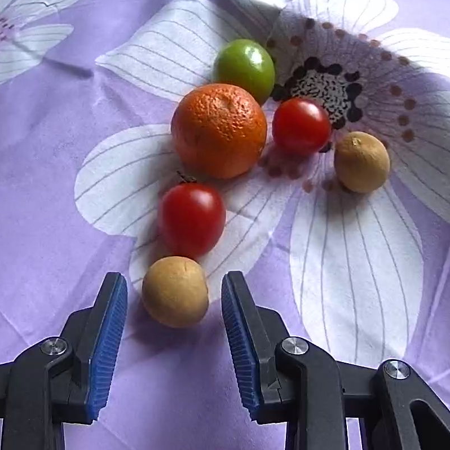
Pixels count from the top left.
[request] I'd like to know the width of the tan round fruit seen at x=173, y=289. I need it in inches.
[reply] The tan round fruit seen at x=173, y=289 has a width of 0.9 inches.
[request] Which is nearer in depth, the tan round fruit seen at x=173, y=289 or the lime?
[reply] Looking at the tan round fruit seen at x=173, y=289 and the lime, what sits nearer the lens is the tan round fruit.
